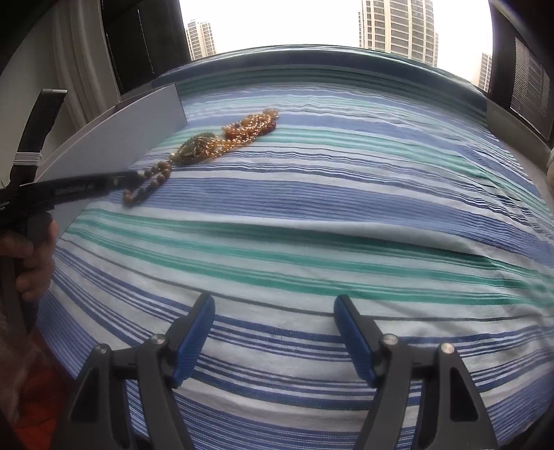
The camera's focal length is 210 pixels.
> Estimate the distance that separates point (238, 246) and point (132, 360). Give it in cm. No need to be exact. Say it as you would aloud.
eleven centimetres
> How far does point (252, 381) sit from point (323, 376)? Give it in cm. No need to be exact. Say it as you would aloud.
four centimetres
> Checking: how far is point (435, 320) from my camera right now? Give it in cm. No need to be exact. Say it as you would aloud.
eleven centimetres
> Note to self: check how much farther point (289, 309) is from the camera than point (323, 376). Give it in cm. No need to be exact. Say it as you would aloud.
three centimetres
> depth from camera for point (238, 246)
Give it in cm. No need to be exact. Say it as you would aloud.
sixteen centimetres
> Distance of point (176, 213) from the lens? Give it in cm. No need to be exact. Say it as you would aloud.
nineteen centimetres
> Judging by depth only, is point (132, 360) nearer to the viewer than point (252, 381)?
yes
